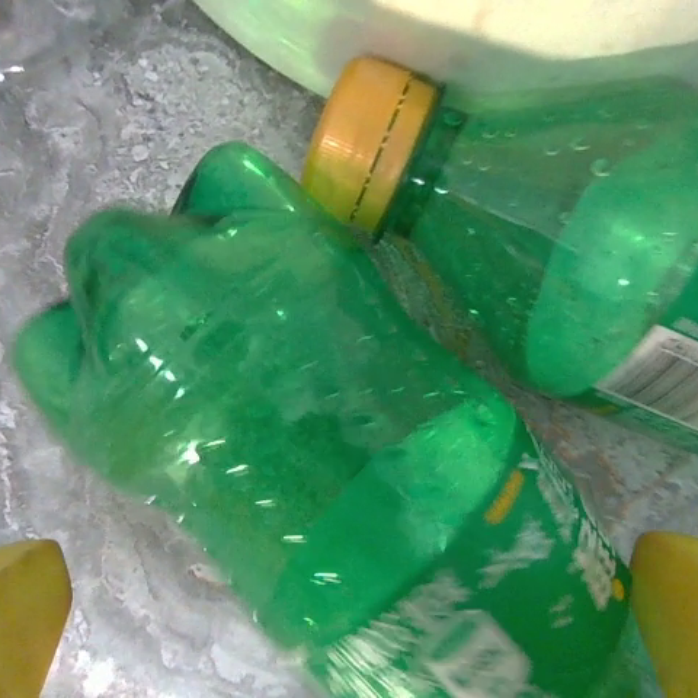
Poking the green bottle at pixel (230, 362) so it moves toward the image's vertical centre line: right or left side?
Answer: left
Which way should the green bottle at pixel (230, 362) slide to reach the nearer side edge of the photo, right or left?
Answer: left
